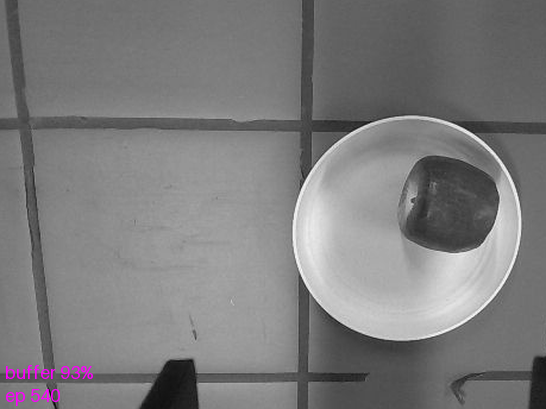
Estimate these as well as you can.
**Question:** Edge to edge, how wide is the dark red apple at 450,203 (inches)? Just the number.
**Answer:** 3.1

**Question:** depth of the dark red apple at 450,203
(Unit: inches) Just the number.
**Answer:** 16.4

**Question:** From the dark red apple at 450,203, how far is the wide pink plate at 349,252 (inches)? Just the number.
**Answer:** 4.6

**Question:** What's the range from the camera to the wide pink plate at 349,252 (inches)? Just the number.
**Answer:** 19.7

